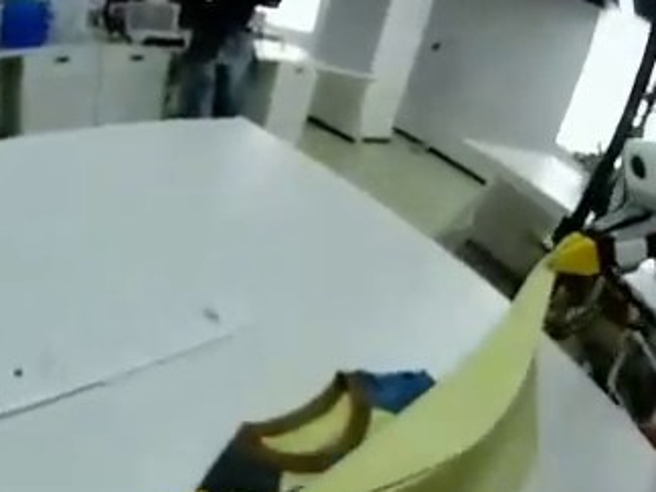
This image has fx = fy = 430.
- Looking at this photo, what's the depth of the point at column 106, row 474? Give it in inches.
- 9.3 inches
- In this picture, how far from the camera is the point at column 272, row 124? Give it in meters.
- 2.942 meters
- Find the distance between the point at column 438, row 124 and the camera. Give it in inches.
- 187.0 inches
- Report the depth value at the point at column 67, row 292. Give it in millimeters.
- 369 millimeters
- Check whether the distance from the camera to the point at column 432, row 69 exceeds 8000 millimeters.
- no
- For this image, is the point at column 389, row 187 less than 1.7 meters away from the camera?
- no
